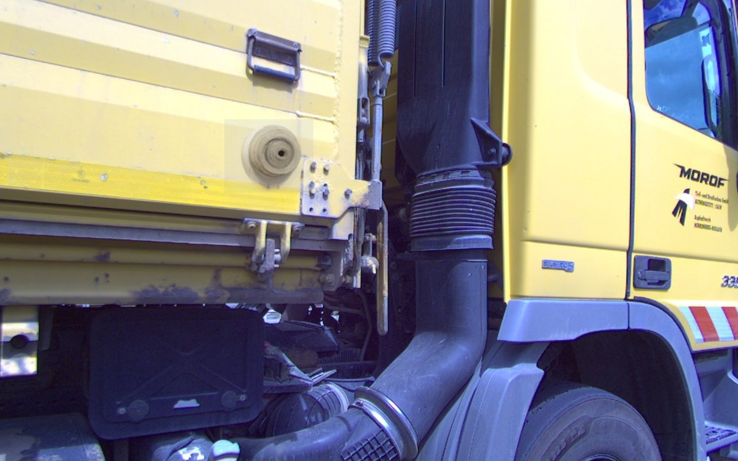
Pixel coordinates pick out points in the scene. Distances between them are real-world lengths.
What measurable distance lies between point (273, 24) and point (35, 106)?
0.61 m

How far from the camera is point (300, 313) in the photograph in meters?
3.18

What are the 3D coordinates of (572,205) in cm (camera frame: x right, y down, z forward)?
(62, -7, 169)

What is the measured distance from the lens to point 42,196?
3.81 feet

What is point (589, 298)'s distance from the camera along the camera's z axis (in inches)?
69.8

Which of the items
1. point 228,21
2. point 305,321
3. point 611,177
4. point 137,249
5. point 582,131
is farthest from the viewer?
point 305,321

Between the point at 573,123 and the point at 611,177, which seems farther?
the point at 611,177

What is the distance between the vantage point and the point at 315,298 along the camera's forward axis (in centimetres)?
286

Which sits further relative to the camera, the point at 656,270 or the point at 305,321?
the point at 305,321

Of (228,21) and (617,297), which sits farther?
(617,297)

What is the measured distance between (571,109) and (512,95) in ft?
0.57

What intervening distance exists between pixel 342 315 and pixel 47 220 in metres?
1.69

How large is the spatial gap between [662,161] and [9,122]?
2.14 meters

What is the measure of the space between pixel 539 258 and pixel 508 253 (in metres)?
0.24

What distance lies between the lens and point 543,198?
150cm

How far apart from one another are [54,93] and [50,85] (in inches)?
0.7

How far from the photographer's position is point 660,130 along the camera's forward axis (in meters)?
2.15

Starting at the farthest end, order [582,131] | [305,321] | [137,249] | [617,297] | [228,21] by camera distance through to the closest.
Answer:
[305,321], [617,297], [582,131], [137,249], [228,21]

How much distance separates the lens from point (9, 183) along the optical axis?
1.11 meters

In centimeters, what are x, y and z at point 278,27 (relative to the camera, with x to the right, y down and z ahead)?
(-20, -42, 114)

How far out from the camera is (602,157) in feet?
5.64

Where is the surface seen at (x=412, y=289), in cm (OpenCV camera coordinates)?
(14, 19, 177)

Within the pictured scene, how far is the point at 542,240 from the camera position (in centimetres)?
153
